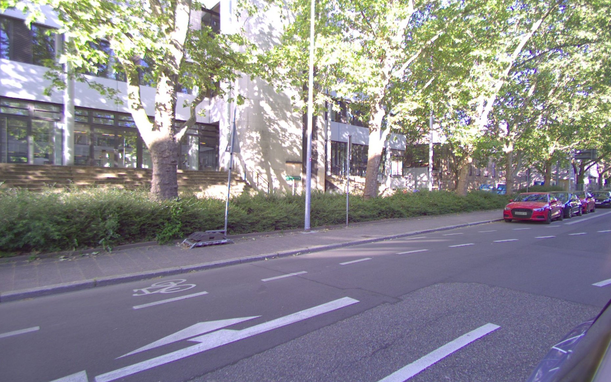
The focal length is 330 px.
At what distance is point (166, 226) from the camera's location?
7782 mm

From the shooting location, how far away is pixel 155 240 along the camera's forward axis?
7.65 m

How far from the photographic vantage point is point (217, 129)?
22.6 meters

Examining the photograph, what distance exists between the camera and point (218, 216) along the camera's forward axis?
9000 millimetres

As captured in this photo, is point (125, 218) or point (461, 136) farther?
point (461, 136)

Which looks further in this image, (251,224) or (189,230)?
(251,224)

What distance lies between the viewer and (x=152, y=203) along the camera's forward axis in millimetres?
7835

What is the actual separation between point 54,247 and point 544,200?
18255 millimetres

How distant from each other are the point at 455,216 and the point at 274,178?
1007 cm

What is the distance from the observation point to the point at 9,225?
19.9 ft

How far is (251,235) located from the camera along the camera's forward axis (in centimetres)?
936

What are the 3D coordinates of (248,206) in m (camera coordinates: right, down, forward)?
(-1.83, 0.46, 10.39)

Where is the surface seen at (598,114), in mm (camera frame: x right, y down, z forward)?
(30618, -7657, 34435)

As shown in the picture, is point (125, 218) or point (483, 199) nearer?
point (125, 218)

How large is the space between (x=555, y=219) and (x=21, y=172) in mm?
23307

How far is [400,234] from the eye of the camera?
10809 mm

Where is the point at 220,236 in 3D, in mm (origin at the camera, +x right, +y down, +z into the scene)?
(-2135, 1083, 8143)

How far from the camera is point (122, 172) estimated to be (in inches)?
579

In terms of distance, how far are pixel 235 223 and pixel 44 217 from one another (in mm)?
4243

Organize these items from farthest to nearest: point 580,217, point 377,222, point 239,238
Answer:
point 580,217, point 377,222, point 239,238

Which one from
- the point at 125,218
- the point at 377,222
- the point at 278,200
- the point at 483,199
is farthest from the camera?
the point at 483,199

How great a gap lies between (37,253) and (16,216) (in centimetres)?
78

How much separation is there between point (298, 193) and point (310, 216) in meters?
1.74
